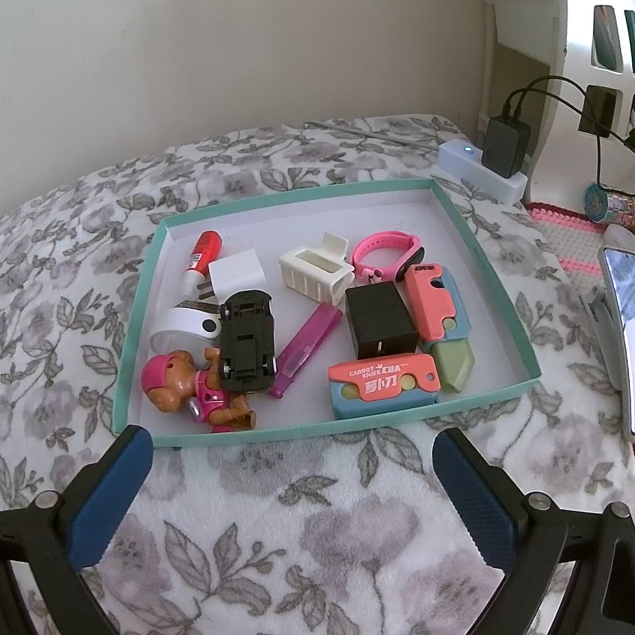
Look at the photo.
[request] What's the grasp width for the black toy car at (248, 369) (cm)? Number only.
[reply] 3.5
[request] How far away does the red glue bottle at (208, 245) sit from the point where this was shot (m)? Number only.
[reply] 0.298
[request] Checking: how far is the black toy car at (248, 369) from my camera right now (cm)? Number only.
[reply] 19.7
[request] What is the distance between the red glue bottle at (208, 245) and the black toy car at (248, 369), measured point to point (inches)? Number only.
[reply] 6.0
